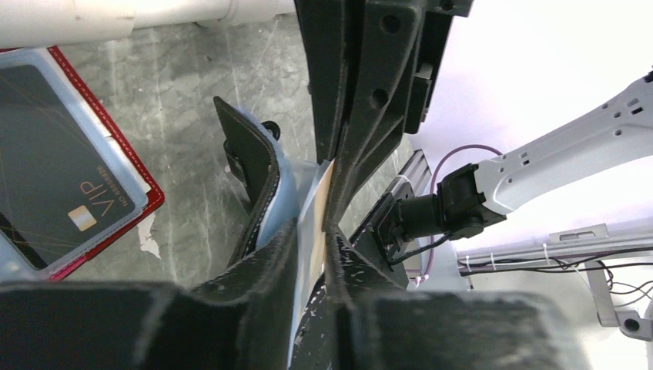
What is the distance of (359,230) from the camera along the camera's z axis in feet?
1.416

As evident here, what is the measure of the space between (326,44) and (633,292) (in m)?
0.866

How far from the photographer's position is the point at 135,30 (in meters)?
0.226

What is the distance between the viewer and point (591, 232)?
69.1cm

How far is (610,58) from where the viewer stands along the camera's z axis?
559mm

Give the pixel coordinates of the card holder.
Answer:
(248, 181)

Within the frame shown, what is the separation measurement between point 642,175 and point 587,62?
23.3 cm

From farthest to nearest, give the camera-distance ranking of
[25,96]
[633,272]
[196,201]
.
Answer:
[633,272]
[196,201]
[25,96]

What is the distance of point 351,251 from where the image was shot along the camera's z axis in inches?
4.10

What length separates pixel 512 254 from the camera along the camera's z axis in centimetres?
73.9

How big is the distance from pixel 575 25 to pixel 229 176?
64.3 cm

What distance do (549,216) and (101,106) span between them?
2.665ft

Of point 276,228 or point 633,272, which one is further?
point 633,272

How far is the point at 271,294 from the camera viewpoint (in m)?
0.069

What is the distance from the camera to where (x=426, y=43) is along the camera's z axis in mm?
169

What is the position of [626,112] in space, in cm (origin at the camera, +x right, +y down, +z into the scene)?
(28.5, -7.0, 31.1)

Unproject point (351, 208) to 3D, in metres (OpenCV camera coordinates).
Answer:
(0.033, 0.027, 0.421)

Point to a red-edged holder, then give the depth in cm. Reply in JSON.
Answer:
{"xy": [115, 162], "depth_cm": 18.5}

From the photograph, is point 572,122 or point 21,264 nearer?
point 21,264
